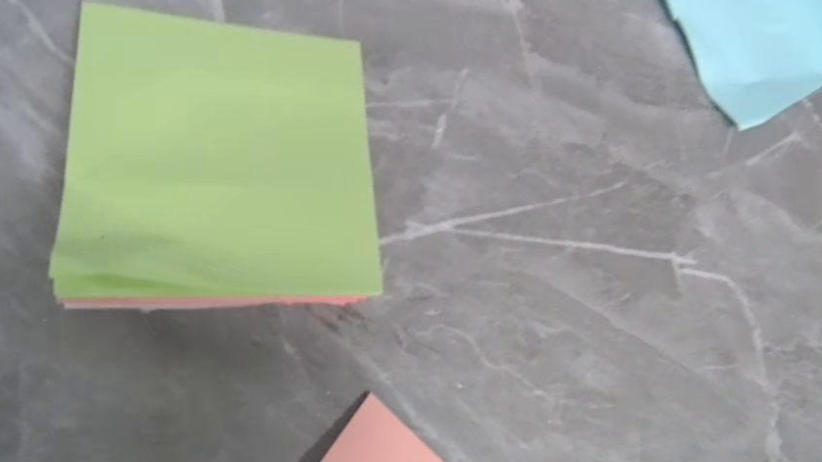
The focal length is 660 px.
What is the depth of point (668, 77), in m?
0.228
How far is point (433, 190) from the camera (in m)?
0.192
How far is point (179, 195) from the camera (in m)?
0.161
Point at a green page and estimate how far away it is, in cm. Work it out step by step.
Position in the image: (220, 173)
Edges: (67, 152), (367, 150)
Size in pixels = √((367 - 67)² + (152 - 150)²) = 300 px
Physical size ≈ 7.5 cm
Depth = focal length × physical size / size in pixels = 660 × 7.5 / 300 = 16.5 cm
